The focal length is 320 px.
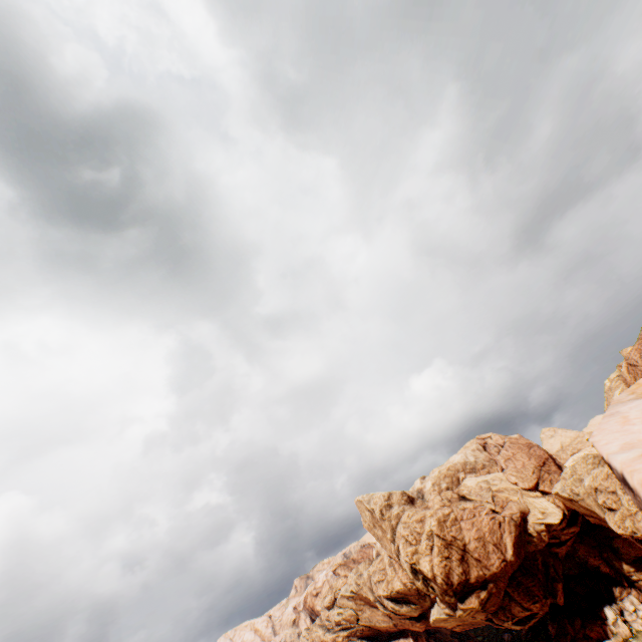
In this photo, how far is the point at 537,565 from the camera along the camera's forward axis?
63219mm

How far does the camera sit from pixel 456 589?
58062 millimetres

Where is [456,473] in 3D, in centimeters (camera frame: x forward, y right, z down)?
(7744, 3279, 3690)

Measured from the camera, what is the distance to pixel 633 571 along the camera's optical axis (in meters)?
64.2

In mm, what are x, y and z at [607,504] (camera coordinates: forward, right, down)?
(47812, 42658, 27268)

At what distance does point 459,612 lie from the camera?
59.6 m

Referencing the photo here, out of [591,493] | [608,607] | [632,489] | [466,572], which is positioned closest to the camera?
[632,489]

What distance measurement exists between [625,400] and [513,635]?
110602mm

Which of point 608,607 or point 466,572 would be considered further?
point 608,607

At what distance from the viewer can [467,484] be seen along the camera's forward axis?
73.6 metres

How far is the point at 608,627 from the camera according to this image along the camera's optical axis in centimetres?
6028

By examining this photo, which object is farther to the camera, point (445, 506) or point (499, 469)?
point (499, 469)

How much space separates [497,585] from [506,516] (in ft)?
38.0

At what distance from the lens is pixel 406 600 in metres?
75.1

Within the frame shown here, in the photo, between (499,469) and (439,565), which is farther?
(499,469)

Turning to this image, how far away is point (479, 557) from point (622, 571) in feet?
112

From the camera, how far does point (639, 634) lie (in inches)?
2298

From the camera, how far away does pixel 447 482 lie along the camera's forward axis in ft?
251

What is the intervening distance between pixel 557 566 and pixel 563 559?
12154 millimetres

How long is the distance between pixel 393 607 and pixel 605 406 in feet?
215

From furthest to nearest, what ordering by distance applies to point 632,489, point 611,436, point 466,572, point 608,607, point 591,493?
point 608,607
point 466,572
point 591,493
point 611,436
point 632,489

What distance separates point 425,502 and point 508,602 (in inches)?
842

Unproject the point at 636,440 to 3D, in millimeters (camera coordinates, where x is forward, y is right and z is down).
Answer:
(5715, 5617, 2134)
